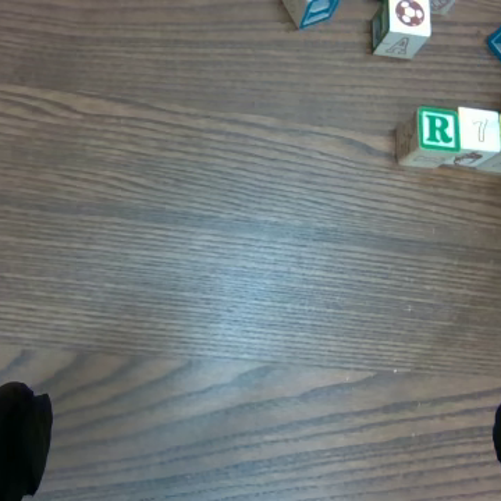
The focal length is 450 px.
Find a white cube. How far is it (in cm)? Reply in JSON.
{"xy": [401, 21], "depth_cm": 30.6}
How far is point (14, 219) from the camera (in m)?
0.27
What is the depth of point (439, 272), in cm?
31.0
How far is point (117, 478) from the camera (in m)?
0.25
